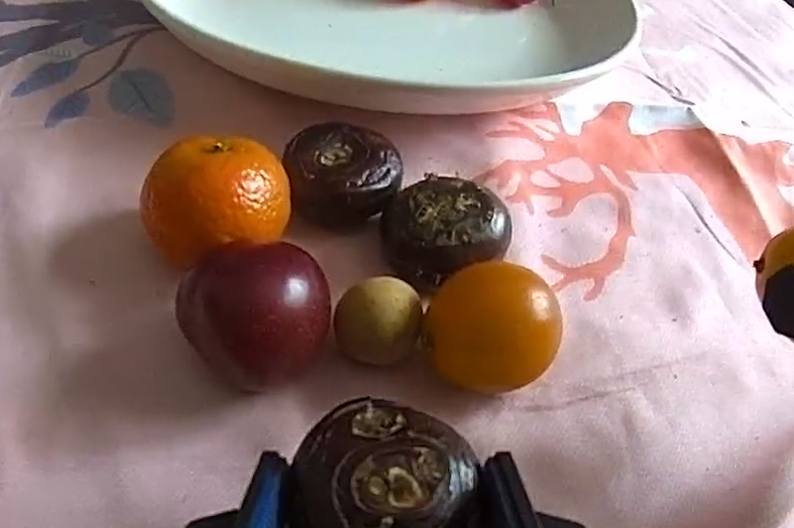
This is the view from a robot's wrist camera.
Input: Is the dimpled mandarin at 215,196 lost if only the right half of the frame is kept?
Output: yes
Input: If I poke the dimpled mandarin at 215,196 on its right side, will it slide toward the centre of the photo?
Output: no
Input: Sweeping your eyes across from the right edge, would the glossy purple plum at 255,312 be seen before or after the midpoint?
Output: after
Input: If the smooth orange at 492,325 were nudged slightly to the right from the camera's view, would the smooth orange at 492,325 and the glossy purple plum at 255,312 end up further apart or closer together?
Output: further apart
